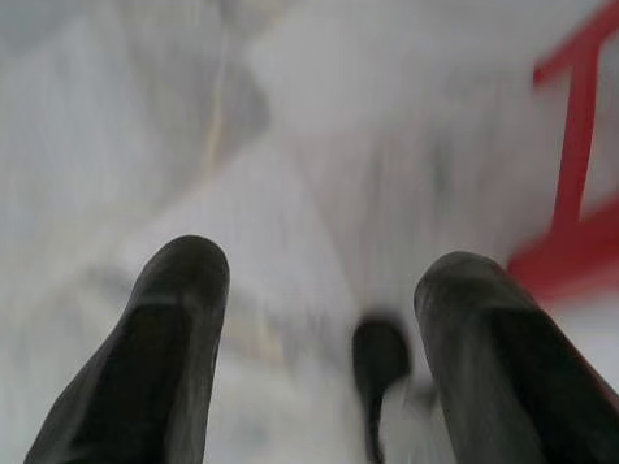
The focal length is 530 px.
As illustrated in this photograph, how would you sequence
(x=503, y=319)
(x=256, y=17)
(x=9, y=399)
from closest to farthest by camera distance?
(x=503, y=319) < (x=9, y=399) < (x=256, y=17)

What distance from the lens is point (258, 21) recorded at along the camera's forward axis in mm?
763

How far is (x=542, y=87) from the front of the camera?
74.1cm

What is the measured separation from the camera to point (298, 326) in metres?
0.657

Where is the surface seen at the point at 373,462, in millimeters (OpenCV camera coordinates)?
(75, 272, 614)

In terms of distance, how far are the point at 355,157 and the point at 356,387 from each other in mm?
295

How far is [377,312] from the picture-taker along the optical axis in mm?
659

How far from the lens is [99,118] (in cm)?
74.4

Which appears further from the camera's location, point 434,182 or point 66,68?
point 66,68

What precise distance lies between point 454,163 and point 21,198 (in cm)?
59.4

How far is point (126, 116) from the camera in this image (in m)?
0.738

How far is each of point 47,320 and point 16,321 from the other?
1.69 inches

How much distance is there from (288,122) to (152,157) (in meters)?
0.190

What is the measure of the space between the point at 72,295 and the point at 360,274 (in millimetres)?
377

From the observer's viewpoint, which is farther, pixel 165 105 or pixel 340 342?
pixel 165 105

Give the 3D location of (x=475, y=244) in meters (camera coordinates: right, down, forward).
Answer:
(0.208, 0.017, 0.675)

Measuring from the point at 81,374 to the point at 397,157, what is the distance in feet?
2.179

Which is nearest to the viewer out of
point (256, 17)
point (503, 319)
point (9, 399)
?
point (503, 319)

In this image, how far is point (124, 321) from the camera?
7.3 centimetres

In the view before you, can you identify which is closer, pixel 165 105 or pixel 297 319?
pixel 297 319

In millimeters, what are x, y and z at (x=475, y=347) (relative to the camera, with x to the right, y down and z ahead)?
(24, 17, 78)

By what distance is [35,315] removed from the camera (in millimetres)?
670

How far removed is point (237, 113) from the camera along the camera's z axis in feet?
2.378
